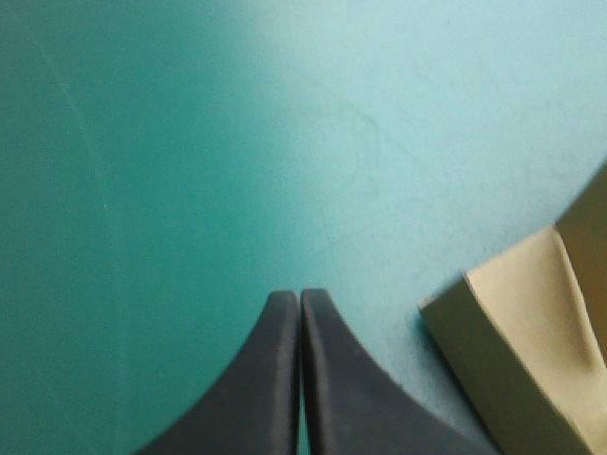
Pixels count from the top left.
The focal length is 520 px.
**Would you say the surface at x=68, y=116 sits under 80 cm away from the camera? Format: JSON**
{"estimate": true}

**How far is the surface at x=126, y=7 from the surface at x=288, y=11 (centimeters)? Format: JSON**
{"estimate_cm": 14.0}

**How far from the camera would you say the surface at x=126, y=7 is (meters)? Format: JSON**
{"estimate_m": 0.431}

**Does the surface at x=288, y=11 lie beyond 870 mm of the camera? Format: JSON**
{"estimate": false}

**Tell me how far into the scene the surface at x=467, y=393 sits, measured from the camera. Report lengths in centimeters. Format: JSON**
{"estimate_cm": 31.8}

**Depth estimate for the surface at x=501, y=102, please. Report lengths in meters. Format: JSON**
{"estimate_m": 0.374}

